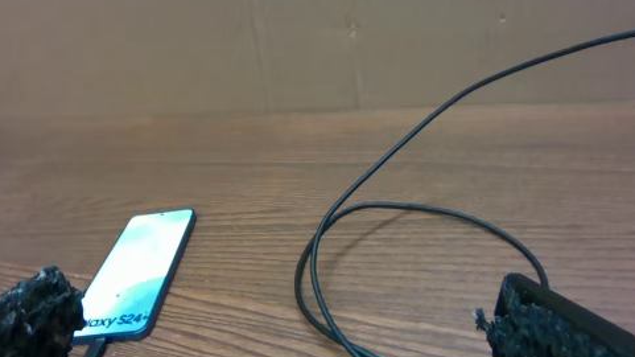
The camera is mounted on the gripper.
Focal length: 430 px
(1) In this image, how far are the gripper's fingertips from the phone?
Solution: Roughly 31.8 centimetres.
